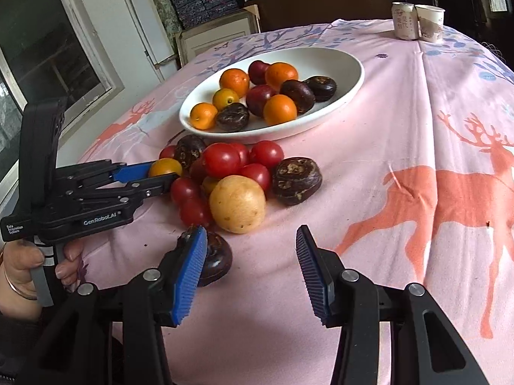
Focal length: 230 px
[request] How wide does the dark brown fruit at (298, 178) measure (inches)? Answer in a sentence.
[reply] For the dark brown fruit at (298, 178), the width is 1.6 in.
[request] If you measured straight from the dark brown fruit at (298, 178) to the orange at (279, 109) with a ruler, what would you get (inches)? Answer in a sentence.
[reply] The actual distance between the dark brown fruit at (298, 178) and the orange at (279, 109) is close to 3.4 in.
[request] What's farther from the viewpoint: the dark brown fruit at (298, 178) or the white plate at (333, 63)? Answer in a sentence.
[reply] Between the dark brown fruit at (298, 178) and the white plate at (333, 63), the greater distance from the camera belongs to the white plate.
